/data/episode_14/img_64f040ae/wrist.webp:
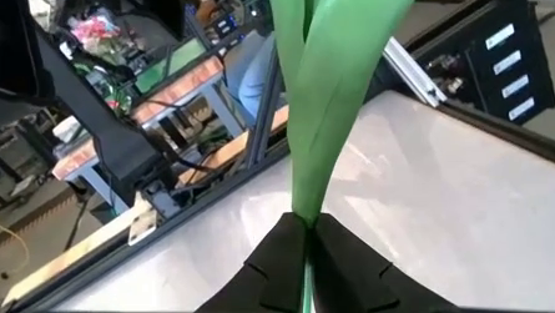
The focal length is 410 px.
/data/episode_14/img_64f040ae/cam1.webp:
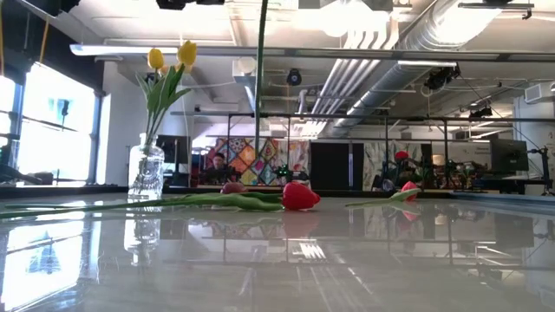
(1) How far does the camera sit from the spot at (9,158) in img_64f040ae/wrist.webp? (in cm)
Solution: 500.8 centimetres
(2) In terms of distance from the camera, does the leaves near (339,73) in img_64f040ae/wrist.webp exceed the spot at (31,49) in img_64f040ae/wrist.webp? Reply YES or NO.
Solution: NO
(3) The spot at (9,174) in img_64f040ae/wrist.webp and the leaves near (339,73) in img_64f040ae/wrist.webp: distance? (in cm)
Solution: 602.8 centimetres
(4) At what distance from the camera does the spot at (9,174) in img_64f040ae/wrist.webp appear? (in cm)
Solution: 504.8 centimetres
